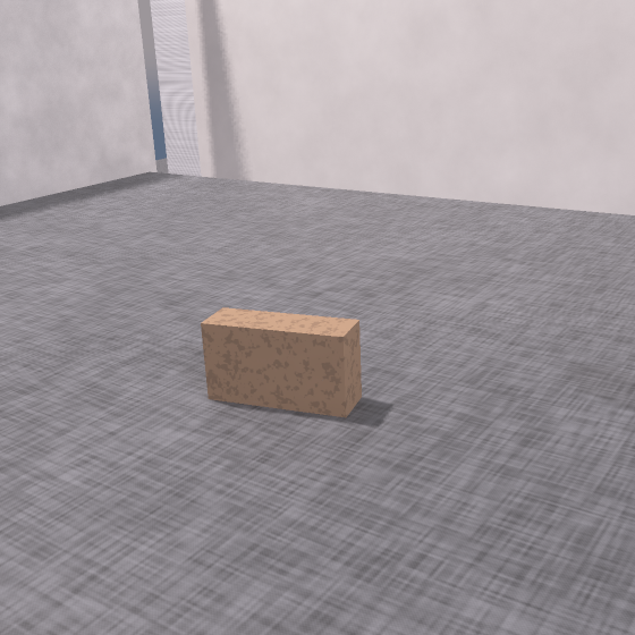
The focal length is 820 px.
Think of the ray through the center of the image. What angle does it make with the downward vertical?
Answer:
70°
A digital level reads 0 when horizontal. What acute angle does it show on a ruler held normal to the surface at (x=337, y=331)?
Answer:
88°
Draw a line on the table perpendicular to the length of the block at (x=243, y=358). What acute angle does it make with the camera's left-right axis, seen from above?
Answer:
68°
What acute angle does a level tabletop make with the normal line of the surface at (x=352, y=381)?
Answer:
0°
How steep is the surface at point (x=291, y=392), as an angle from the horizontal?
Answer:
90°
